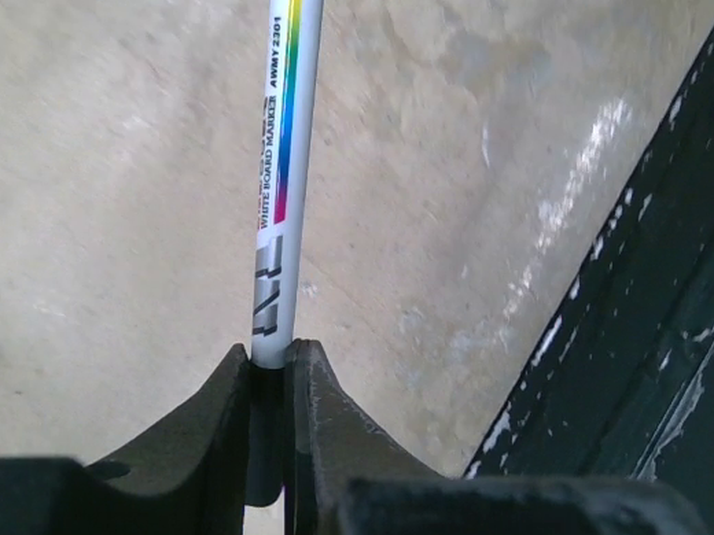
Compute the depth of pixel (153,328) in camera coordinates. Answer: about 25.4 centimeters
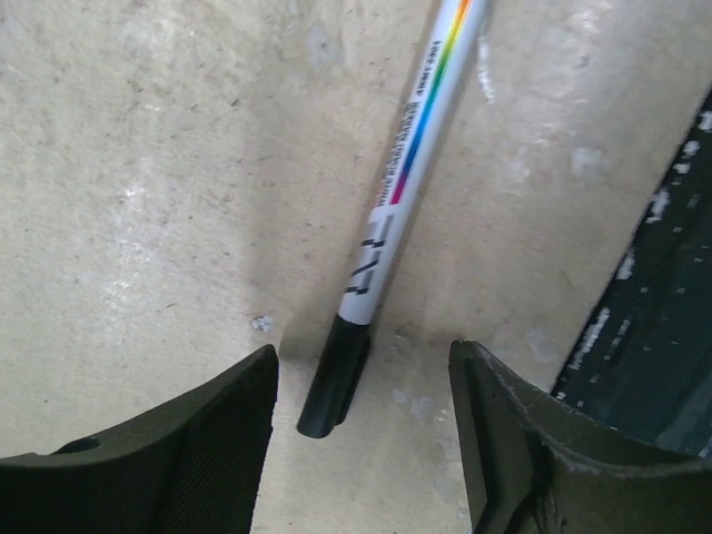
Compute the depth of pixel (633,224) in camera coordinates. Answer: about 13.6 centimeters
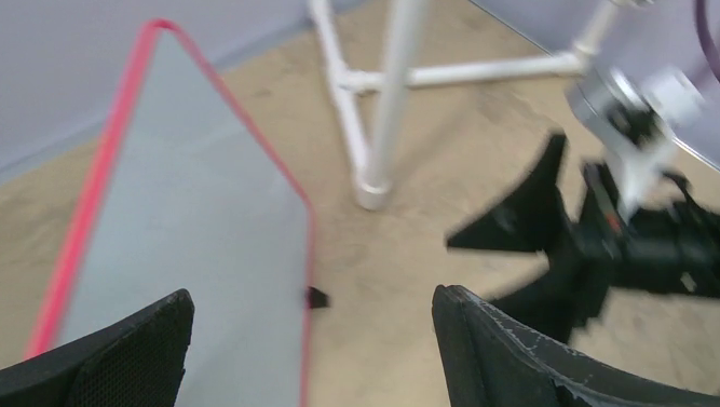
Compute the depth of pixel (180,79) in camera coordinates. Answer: about 32.3 centimeters
